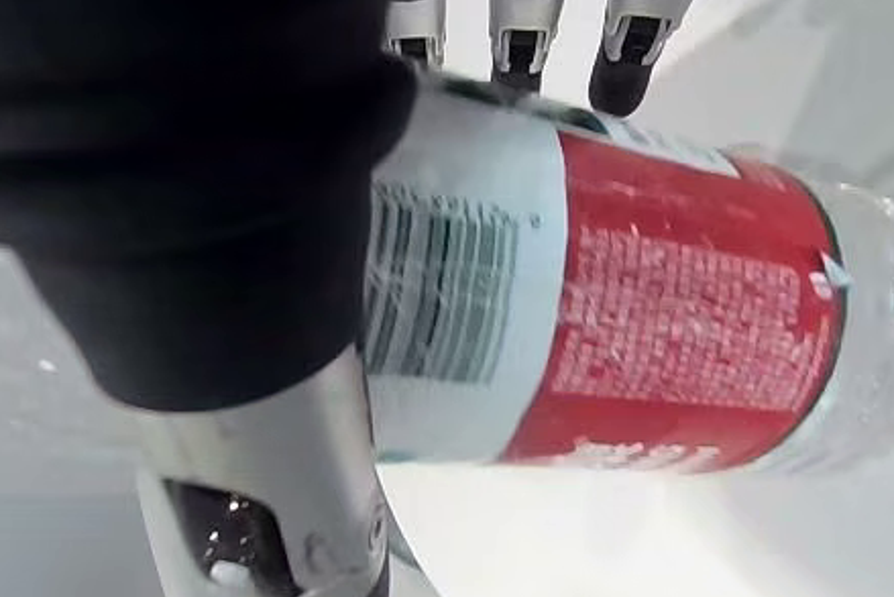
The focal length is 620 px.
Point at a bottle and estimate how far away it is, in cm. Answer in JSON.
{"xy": [599, 292], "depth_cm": 8.3}
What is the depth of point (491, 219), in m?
0.078
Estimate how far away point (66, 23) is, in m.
0.041
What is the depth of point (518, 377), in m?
0.083
